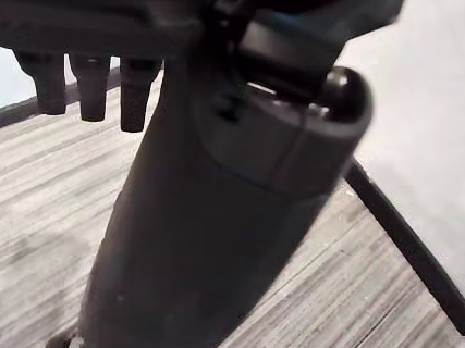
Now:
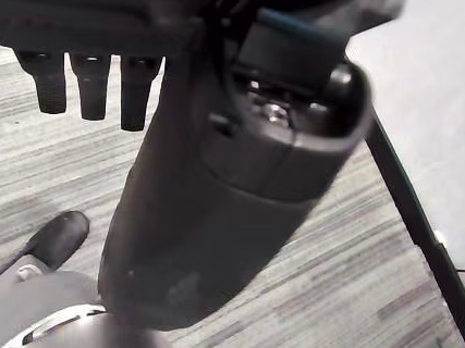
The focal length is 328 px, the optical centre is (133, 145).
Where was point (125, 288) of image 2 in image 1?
on the gripper
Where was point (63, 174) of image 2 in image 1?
moved
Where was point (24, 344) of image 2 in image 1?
out of view
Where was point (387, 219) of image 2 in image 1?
out of view
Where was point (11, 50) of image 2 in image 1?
moved
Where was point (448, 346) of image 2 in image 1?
out of view
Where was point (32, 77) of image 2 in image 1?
moved
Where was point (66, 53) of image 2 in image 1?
on the gripper
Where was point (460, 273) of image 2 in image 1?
out of view
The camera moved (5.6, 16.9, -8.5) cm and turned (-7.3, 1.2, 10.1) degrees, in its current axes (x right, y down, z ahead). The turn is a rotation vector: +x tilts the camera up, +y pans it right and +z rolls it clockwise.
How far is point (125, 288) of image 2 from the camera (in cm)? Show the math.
Match in image 1: it moves with the camera, so can't triangulate
Estimated depth ≈ 9.9 cm
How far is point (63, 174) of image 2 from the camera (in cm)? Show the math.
Match in image 1: it moved, so can't triangulate
Estimated depth ≈ 7.0 cm
